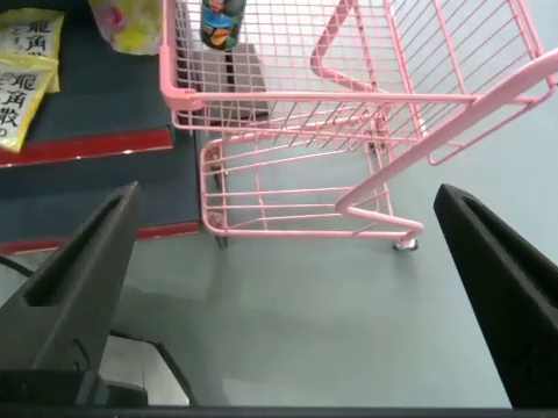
So how far away from us is the can at (222, 21) in this picture (centimeters)? Round it.

57

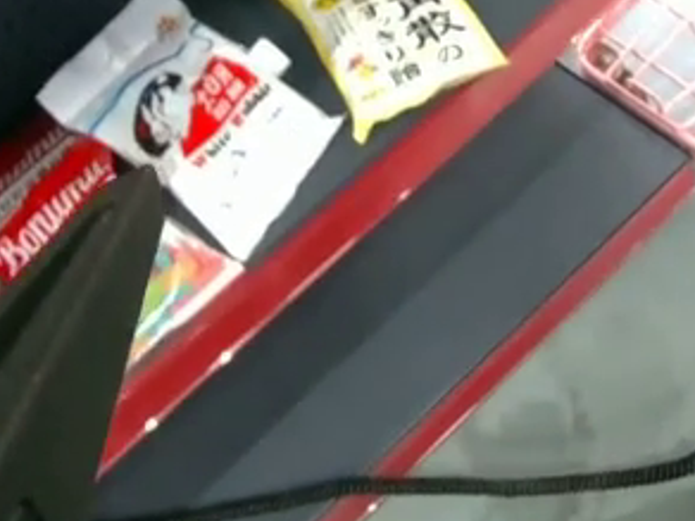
So how far away from us is the point at (498, 60) in this picture (centimeters)? Round it.

60

